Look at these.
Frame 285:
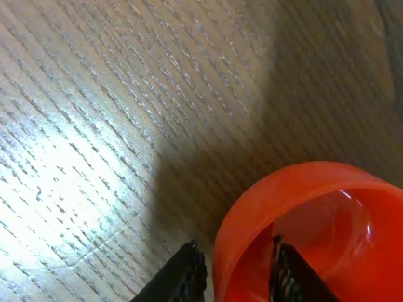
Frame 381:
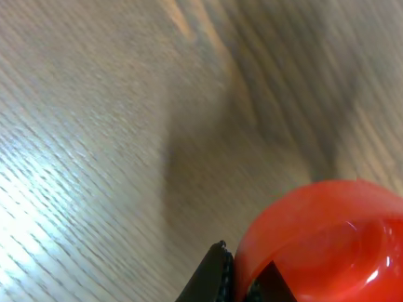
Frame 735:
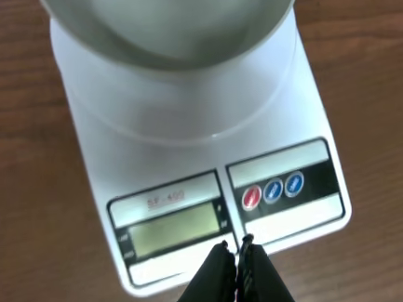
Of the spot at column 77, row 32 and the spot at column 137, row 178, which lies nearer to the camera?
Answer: the spot at column 77, row 32
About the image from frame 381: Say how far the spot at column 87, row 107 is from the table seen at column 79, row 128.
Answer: 1.1 centimetres
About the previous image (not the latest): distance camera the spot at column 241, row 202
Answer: 18.0 centimetres
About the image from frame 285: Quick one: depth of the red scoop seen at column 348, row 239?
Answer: 9.9 centimetres
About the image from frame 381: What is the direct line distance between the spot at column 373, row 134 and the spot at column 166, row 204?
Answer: 14.8 centimetres
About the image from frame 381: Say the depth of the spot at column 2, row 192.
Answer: 15.4 centimetres
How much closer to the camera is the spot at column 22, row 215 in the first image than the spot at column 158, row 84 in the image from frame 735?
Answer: 7.6 centimetres
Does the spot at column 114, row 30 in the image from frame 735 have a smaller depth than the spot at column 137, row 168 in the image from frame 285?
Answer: no
